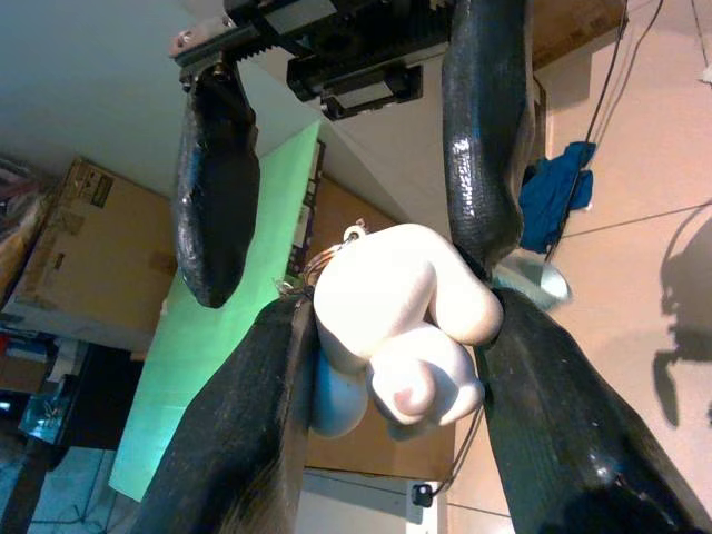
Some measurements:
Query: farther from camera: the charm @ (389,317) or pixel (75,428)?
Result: pixel (75,428)
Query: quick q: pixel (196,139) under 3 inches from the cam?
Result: no
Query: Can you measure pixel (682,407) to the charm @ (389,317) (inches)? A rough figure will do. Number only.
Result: 34
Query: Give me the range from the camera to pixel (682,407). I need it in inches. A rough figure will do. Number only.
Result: 29
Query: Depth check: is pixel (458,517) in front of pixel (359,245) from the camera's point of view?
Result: no
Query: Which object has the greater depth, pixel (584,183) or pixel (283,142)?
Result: pixel (584,183)
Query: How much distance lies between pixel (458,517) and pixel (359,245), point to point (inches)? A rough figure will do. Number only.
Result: 38
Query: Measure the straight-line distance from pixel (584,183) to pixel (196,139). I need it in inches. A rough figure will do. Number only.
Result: 41
